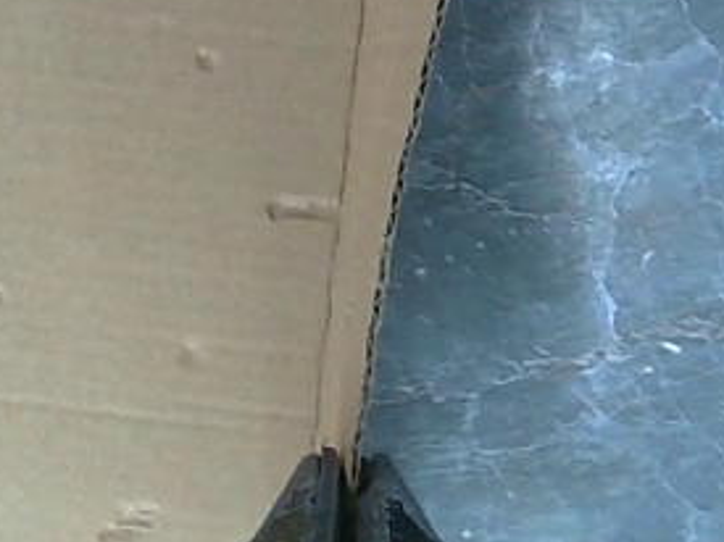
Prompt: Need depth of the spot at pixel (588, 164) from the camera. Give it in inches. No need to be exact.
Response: About 8 inches.

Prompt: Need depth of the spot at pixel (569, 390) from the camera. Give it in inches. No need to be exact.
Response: About 9 inches.

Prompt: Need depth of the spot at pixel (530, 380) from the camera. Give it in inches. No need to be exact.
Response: About 9 inches.

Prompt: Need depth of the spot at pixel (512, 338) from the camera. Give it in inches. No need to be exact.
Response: About 9 inches.

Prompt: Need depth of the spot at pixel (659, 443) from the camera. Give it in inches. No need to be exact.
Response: About 9 inches.

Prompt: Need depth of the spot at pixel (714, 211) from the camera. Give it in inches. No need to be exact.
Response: About 8 inches.

